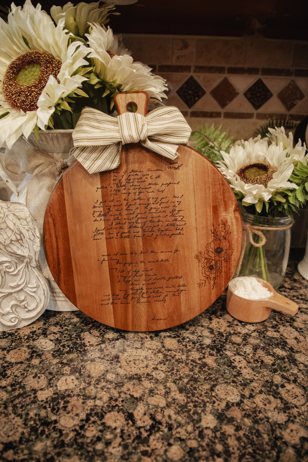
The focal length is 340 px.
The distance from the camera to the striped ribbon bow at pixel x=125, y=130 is 0.411 meters.
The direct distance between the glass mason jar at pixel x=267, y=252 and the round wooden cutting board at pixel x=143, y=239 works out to 0.244 meters.
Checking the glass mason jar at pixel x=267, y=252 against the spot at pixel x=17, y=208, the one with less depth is the spot at pixel x=17, y=208.
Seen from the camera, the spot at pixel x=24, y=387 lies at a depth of 0.413 meters.
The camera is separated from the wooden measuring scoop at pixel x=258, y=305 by 0.500 meters.
